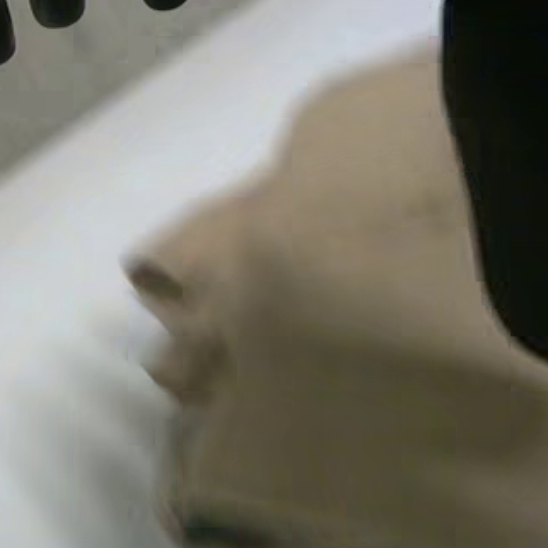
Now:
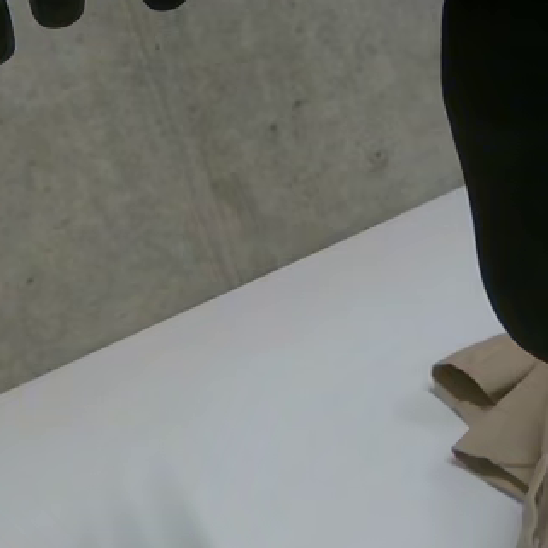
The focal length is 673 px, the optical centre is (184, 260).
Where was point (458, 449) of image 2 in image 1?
[147, 367]
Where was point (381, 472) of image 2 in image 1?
[64, 426]
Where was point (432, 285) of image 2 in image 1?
[142, 162]
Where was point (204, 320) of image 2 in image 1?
out of view
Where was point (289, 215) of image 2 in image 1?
out of view
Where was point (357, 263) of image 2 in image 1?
[70, 156]
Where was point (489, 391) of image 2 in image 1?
[183, 282]
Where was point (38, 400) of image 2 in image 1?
out of view
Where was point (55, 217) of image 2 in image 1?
out of view
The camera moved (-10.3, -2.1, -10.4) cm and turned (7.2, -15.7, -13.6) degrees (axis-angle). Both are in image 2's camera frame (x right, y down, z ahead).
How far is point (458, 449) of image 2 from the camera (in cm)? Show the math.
Match in image 1: (147, 367)
Lens distortion: small
Without the rotation = (147, 367) rotated by (-7.2, 15.7, 13.6) degrees = (298, 469)
Disparity in x = 298 - 458 = -160 px
Pixels from centre = 298 - 184 = 114 px
Depth = (focal length * move right - pixels from centre * move ahead) / disparity = (673 * (-10.3) - 114 * (-10.4)) / (-160) = (-6931.9 - (-1185.6)) / (-160) = -5746.3 / (-160) = 35.9 cm
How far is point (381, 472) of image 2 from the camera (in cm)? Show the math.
Match in image 1: (64, 426)
Lens distortion: small
Without the rotation = (64, 426) rotated by (-7.2, 15.7, 13.6) degrees = (201, 503)
Disparity in x = 201 - 381 = -180 px
Pixels from centre = 201 - 184 = 17 px
Depth = (focal length * move right - pixels from centre * move ahead) / disparity = (673 * (-10.3) - 17 * (-10.4)) / (-180) = (-6931.9 - (-176.8)) / (-180) = -6755.1 / (-180) = 37.5 cm
